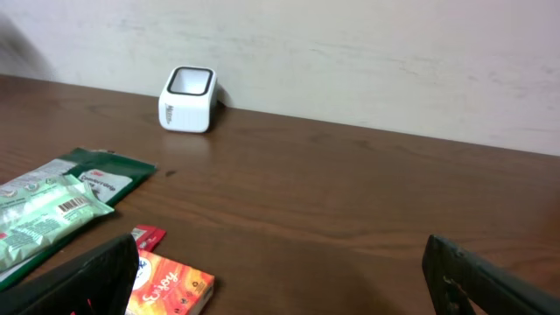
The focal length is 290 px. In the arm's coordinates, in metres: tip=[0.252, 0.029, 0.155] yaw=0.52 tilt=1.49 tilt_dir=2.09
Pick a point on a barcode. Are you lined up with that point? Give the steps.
Barcode: at (74, 202)
Going straight down, the gripper lands: below the picture
Offset right in the picture ≈ -0.205 m
Offset up in the picture ≈ 0.162 m
Picture right, in the arm's axes = (cos(yaw), sin(yaw)) = (cos(0.52), sin(0.52)) = (0.868, 0.497)
Picture up, in the arm's axes = (-sin(yaw), cos(yaw)) = (-0.497, 0.868)
Move = offset right × picture right + offset up × picture up = -0.205 × (0.868, 0.497) + 0.162 × (-0.497, 0.868) = (-0.258, 0.039) m
Goal = tip + move = (0.252, 0.029) + (-0.258, 0.039) = (-0.006, 0.068) m
Length of the move = √((-0.258)² + 0.039²) = 0.261 m
Lined up (within 0.02 m)? 0.261 ≥ 0.02, so no
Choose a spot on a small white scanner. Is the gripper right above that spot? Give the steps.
Small white scanner: at (187, 97)
Going straight down, the gripper lands: below the picture
Offset right in the picture ≈ -0.152 m
Offset up in the picture ≈ 0.402 m
Picture right, in the arm's axes = (cos(yaw), sin(yaw)) = (cos(0.52), sin(0.52)) = (0.868, 0.497)
Picture up, in the arm's axes = (-sin(yaw), cos(yaw)) = (-0.497, 0.868)
Move = offset right × picture right + offset up × picture up = -0.152 × (0.868, 0.497) + 0.402 × (-0.497, 0.868) = (-0.332, 0.273) m
Goal = tip + move = (0.252, 0.029) + (-0.332, 0.273) = (-0.080, 0.302) m
Length of the move = √((-0.332)² + 0.273²) = 0.430 m
Lined up (within 0.02 m)? 0.430 ≥ 0.02, so no
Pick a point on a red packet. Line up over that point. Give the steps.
Red packet: at (149, 234)
Going straight down, the gripper lands: below the picture
Offset right in the picture ≈ -0.128 m
Offset up in the picture ≈ 0.151 m
Picture right, in the arm's axes = (cos(yaw), sin(yaw)) = (cos(0.52), sin(0.52)) = (0.868, 0.497)
Picture up, in the arm's axes = (-sin(yaw), cos(yaw)) = (-0.497, 0.868)
Move = offset right × picture right + offset up × picture up = -0.128 × (0.868, 0.497) + 0.151 × (-0.497, 0.868) = (-0.186, 0.067) m
Goal = tip + move = (0.252, 0.029) + (-0.186, 0.067) = (0.066, 0.096) m
Length of the move = √((-0.186)² + 0.067²) = 0.198 m
Lined up already (within 0.02 m)? 0.198 ≥ 0.02, so no
